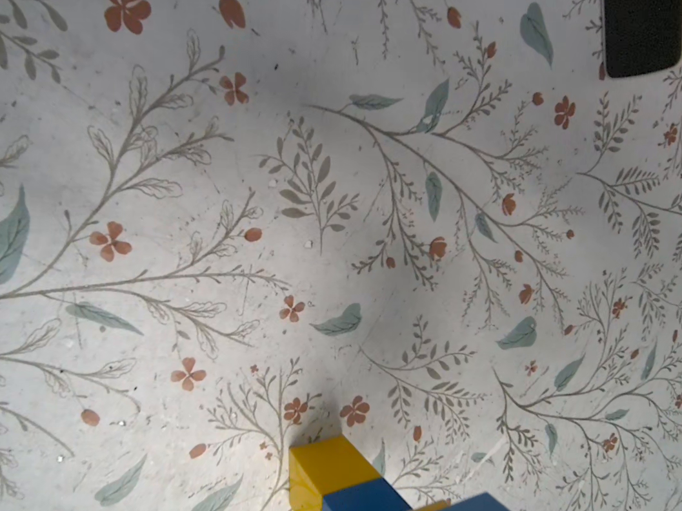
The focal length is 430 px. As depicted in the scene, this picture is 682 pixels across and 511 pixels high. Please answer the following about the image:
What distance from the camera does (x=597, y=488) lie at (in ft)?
1.170

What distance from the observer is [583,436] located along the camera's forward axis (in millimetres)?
335

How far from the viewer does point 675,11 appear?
0.250 metres

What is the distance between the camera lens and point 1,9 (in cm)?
13.9

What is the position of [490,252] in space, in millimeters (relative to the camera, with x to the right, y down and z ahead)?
(84, 0, 262)

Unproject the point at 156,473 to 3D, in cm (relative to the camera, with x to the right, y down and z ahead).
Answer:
(-8.4, 9.3, 18.1)

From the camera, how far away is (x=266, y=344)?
0.199 metres

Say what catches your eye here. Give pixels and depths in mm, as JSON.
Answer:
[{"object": "flat desk", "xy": [146, 173], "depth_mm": 166}]

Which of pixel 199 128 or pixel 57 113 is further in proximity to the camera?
pixel 199 128

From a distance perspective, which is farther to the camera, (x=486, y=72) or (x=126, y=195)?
(x=486, y=72)

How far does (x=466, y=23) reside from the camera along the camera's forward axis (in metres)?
0.231

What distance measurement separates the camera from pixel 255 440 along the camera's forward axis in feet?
0.666

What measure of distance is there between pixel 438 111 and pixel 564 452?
253mm

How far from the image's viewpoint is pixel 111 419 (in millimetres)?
169

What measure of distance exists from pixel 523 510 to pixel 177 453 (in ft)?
0.848

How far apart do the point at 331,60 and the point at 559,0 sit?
0.144 metres

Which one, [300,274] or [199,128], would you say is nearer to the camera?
[199,128]

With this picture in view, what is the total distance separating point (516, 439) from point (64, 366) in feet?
0.910
